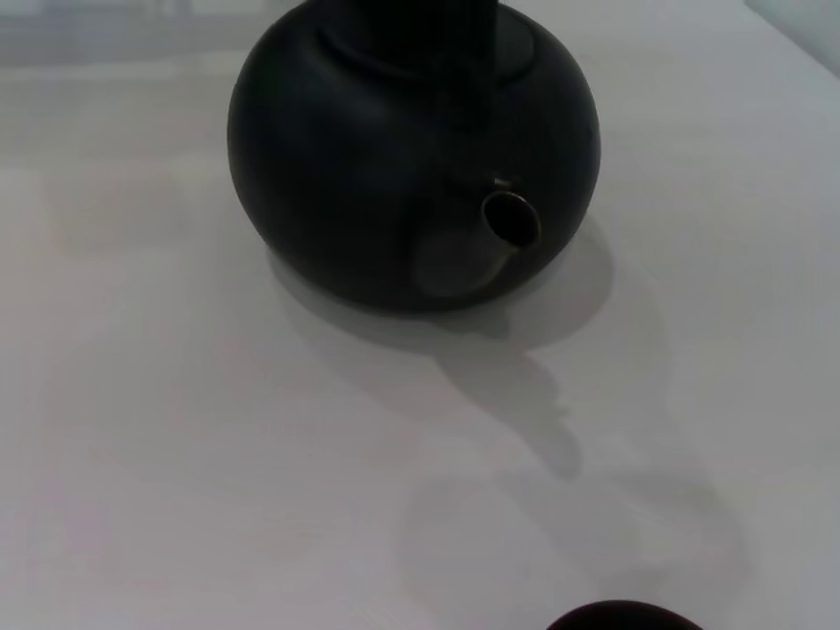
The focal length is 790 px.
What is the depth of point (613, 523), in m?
0.24
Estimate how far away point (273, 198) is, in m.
0.25
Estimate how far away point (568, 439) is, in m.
0.26
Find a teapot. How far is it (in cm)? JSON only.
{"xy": [415, 138], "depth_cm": 23.1}
